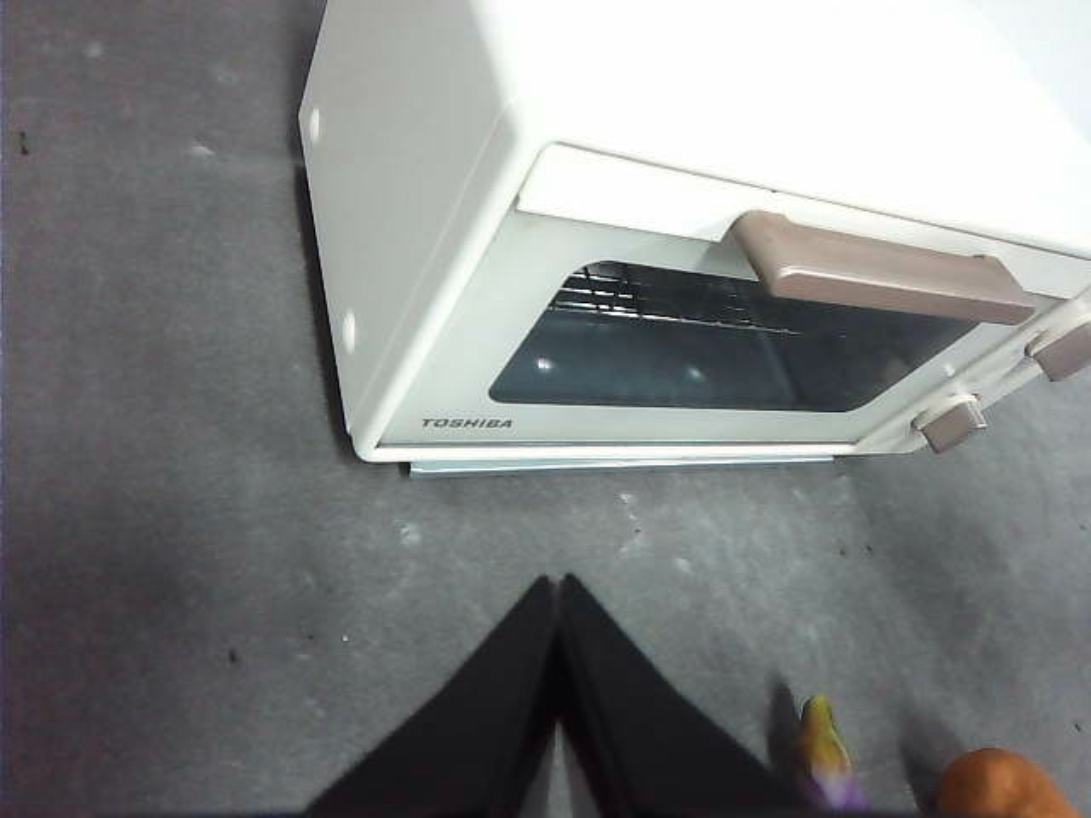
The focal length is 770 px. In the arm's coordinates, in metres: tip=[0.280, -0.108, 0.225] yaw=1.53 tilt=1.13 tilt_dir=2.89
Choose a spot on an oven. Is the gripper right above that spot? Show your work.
Oven: at (682, 258)
Spot straight below the gripper: below the picture
Error right in the picture ≈ 0.055 m
Error up in the picture ≈ 0.147 m
Picture right, in the arm's axes = (cos(yaw), sin(yaw)) = (cos(1.53), sin(1.53)) = (0.041, 0.999)
Picture up, in the arm's axes = (-sin(yaw), cos(yaw)) = (-0.999, 0.041)
Move = error right × picture right + error up × picture up = 0.055 × (0.041, 0.999) + 0.147 × (-0.999, 0.041) = (-0.145, 0.061) m
Target = tip + move = (0.280, -0.108) + (-0.145, 0.061) = (0.135, -0.047) m
Distance to move = √((-0.145)² + 0.061²) = 0.157 m
Lined up (within 0.02 m)? 0.157 ≥ 0.02, so no
